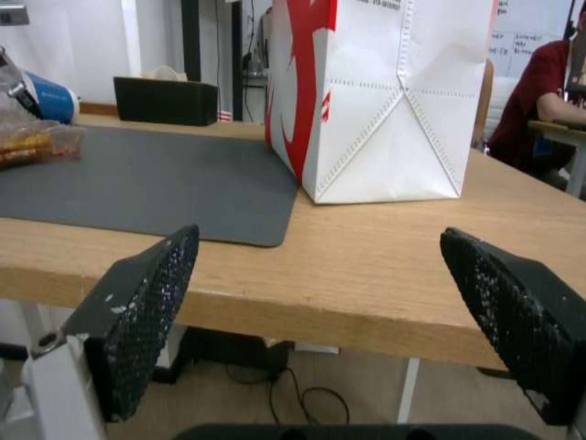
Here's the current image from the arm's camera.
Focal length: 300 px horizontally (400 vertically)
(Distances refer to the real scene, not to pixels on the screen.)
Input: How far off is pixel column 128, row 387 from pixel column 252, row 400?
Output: 116.2 cm.
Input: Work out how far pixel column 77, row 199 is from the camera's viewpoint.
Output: 30.2 cm.
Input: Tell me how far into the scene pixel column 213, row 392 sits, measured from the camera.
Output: 113.8 cm.
